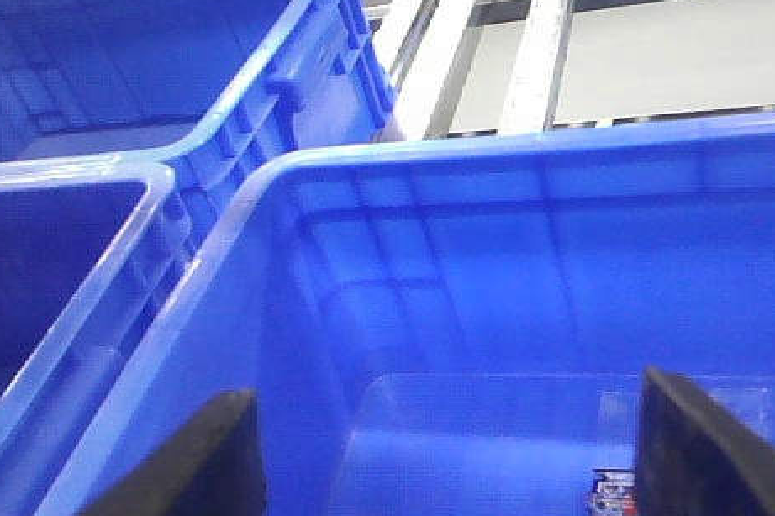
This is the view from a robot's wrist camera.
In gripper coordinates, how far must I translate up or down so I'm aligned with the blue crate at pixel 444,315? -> It's 5.5 in down.
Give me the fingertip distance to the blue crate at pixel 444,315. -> It's 13.4 in.
